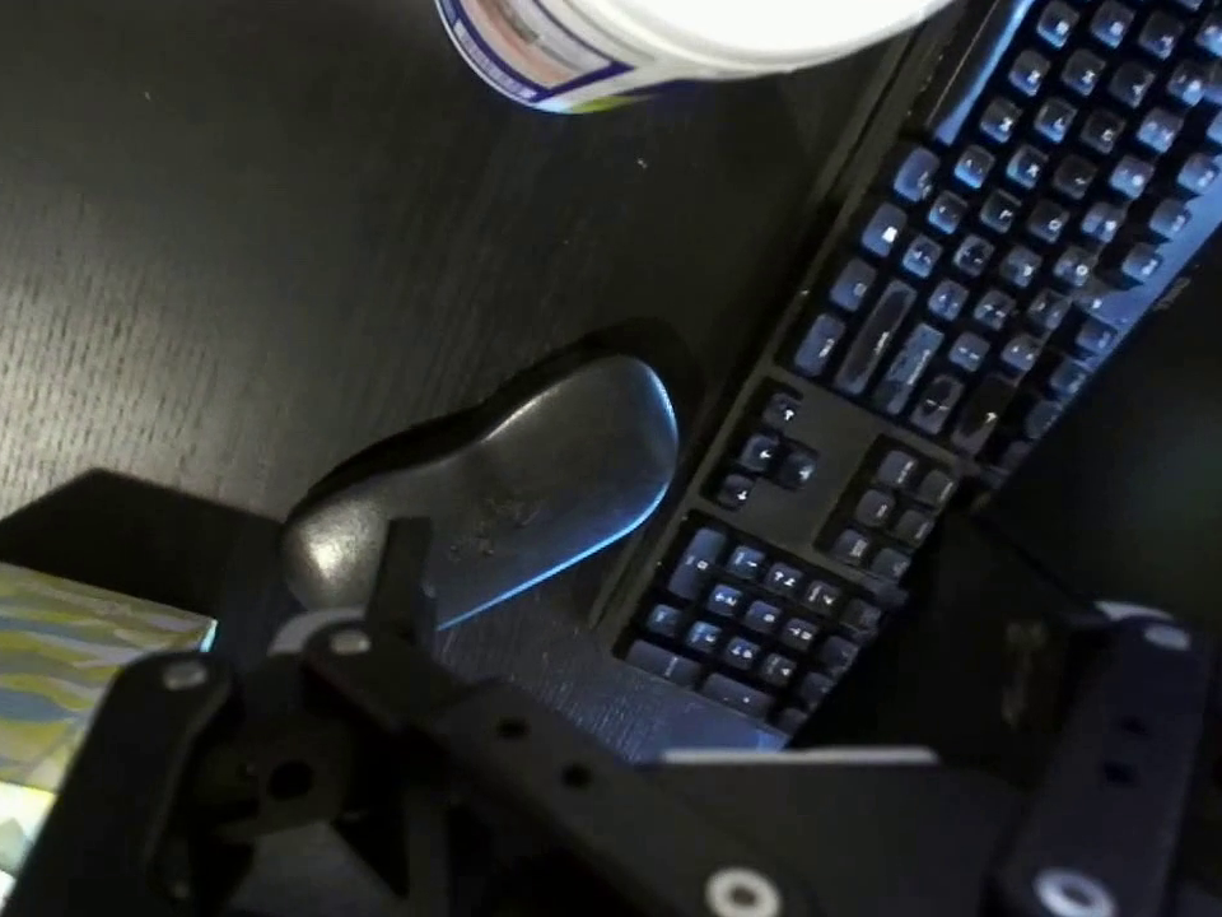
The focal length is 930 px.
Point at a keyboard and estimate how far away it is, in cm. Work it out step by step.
Position in the image: (1057, 170)
Edge pixels: (834, 223), (1072, 404)
Span in the image = sqrt((1072 - 834)^2 + (404 - 223)^2) = 299 px
Real span: about 12.7 cm
Distance = focal length * real span / span in the image = 930 * 12.7 / 299 = 39.5 cm
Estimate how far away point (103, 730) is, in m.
0.10
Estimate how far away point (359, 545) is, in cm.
36.5
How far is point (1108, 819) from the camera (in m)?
0.08
